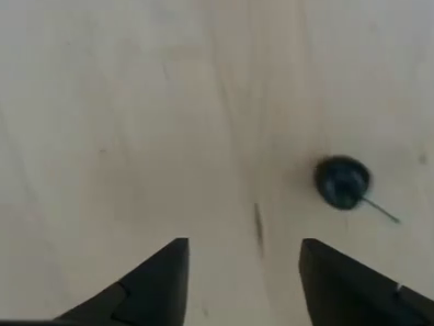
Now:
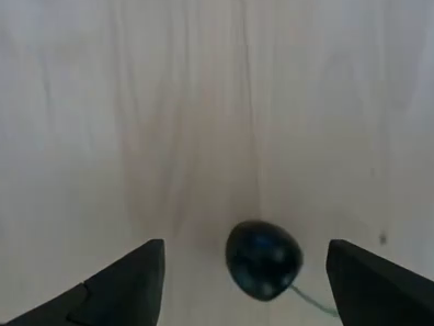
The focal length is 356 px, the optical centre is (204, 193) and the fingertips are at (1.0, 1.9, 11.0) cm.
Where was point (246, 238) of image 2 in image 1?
[327, 168]
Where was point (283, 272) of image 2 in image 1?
[357, 187]
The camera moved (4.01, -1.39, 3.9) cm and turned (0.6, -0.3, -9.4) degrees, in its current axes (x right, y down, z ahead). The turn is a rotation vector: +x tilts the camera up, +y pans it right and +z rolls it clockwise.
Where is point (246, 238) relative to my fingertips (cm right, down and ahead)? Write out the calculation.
Match in image 1: (327, 168)
Lens distortion: small
Corrected for the turn = (327, 168) rotated by (-0.6, 0.3, 9.4) degrees = (331, 192)
Shift in x = 331 - 246 = 85 px
Pixels from centre = 331 - 204 = 127 px
Depth = (focal length * move right - pixels from centre * move ahead) / shift = (356 * 4.01 - 127 * 3.9) / 85 = (1427.56 - 495.3) / 85 = 932.26 / 85 = 11.0 cm
Right of the camera = (x - centre x) * depth / focal length = (246 - 204) * 11.0 / 356 = 1.3 cm
Down from the camera = (y - centre y) * depth / focal length = (238 - 193) * 11.0 / 356 = 1.4 cm
From the fingertips = (right, down, depth) - fingertips = (1.3, 1.4, 11.0) - (1.0, 1.9, 11.0) = (0.3, -0.5, 0.0) cm
Is that point where the fingertips would close? yes
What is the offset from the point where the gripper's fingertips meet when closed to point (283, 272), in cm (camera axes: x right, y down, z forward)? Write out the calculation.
Match in image 1: (357, 187)
Lens distortion: small
Corrected for the turn = (357, 187) rotated by (-0.6, 0.3, 9.4) degrees = (358, 216)
Shift in x = 358 - 283 = 75 px
Pixels from centre = 358 - 204 = 154 px
Depth = (focal length * move right - pixels from centre * move ahead) / shift = (356 * 4.01 - 154 * 3.9) / 75 = (1427.56 - 600.6) / 75 = 826.96 / 75 = 11.0 cm
Right of the camera = (x - centre x) * depth / focal length = (283 - 204) * 11.0 / 356 = 2.4 cm
Down from the camera = (y - centre y) * depth / focal length = (272 - 193) * 11.0 / 356 = 2.4 cm
From the fingertips = (right, down, depth) - fingertips = (2.4, 2.4, 11.0) - (1.0, 1.9, 11.0) = (1.4, 0.5, 0.0) cm
Is that point where the fingertips would close? yes
